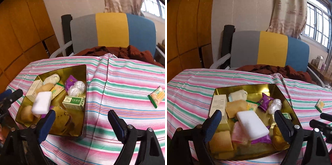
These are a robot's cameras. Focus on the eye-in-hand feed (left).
Say the depth of the spot at (95,88). Use mm. Number only.
277
Please tell me the depth of the spot at (80,92) as seen from the camera. Use mm. Number only.
264
If I drew a straight line from the spot at (42,41) to the spot at (36,48), how long would it be (mm)? Number only.
174
Report the depth value at the spot at (42,41). Use mm. Number only.
1050
Along the viewing direction, how far away is the green tea box near (74,101) (mm)? Number only.
228
